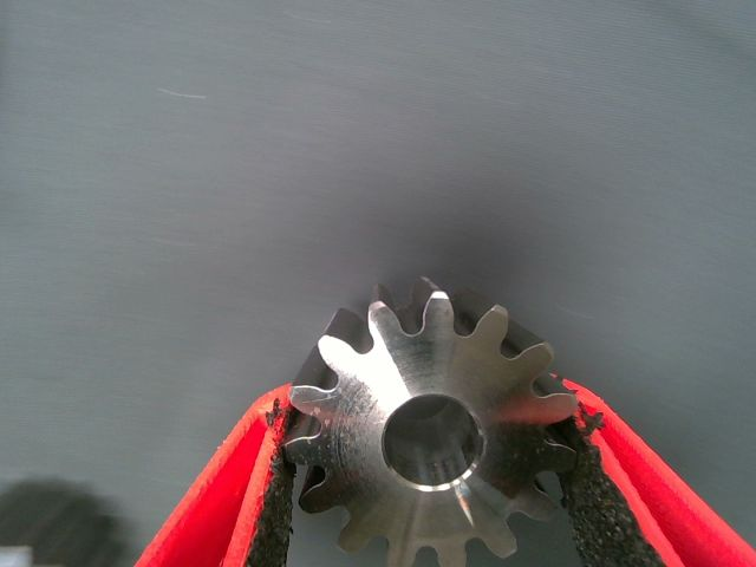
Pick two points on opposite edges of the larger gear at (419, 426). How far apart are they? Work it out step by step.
Physical size ≈ 4.3 cm
Edge pixels: (299, 378), (535, 473)
Apparent size = √((535 - 299)² + (473 - 378)²) = 254 px
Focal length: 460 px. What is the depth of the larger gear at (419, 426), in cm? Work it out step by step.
Distance from the camera = focal length × physical size / apparent size = 460 × 4.3 / 254 = 7.8 cm
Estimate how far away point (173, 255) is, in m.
0.10
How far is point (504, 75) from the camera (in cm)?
10.9
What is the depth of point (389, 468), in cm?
7.4
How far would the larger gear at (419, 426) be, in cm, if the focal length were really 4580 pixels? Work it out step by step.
Distance from the camera = focal length × physical size / apparent size = 4580 × 4.3 / 254 = 77.5 cm
